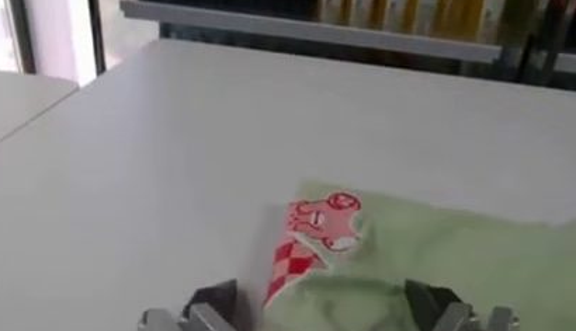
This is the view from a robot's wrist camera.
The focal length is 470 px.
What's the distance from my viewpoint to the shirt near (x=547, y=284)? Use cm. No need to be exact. 26cm
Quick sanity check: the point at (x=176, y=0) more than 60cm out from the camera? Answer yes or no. Yes
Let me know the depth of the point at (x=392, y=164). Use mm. 376mm
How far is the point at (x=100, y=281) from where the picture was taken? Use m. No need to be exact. 0.24m
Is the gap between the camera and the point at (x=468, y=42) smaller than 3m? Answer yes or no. Yes
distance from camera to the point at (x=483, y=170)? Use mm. 382mm
